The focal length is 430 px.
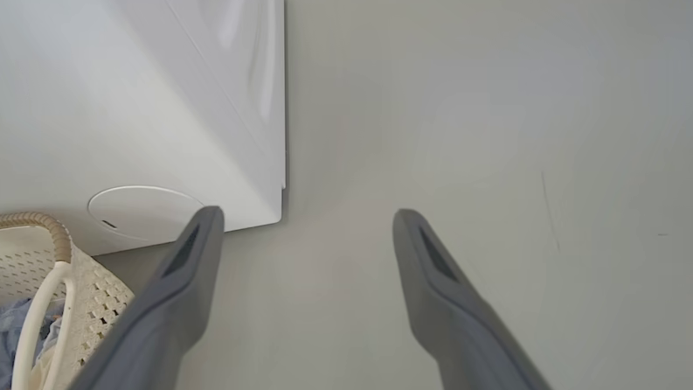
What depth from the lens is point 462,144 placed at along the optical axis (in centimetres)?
36.6

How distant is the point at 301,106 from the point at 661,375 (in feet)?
1.098

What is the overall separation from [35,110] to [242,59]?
14.9cm

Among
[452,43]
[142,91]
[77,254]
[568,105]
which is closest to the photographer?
[142,91]

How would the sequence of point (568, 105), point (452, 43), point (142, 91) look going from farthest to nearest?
point (452, 43), point (568, 105), point (142, 91)

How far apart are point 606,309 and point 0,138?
1.286 feet

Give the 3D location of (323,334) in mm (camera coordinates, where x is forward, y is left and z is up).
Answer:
(330, 17, -102)

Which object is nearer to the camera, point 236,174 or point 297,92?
point 236,174

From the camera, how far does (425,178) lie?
14.21 inches

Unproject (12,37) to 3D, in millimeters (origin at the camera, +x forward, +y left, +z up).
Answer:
(178, 157, 74)

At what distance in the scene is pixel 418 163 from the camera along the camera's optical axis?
0.369 meters

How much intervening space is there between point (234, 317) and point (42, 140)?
19.7 cm

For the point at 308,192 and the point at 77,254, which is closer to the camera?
the point at 77,254

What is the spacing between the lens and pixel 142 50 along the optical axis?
0.193 m

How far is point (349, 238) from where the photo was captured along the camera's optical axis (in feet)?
1.171

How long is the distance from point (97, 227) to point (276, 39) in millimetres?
251

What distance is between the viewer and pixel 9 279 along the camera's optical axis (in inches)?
15.23

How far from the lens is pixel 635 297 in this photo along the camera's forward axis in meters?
0.292

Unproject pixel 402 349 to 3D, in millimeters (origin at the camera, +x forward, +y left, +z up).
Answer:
(313, -37, -104)

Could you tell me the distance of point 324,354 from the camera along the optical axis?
324 mm

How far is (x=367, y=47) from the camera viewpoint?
44.3 centimetres

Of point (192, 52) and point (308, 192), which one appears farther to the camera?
point (308, 192)

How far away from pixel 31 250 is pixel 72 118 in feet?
0.608
